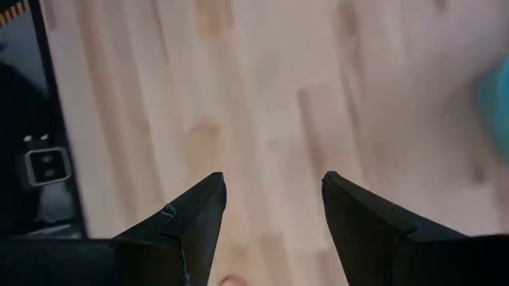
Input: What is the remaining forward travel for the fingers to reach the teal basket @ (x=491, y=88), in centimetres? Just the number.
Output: 7.0
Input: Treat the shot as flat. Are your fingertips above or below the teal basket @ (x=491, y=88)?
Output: below
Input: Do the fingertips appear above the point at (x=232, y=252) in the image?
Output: yes
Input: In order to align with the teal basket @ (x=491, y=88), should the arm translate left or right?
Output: right
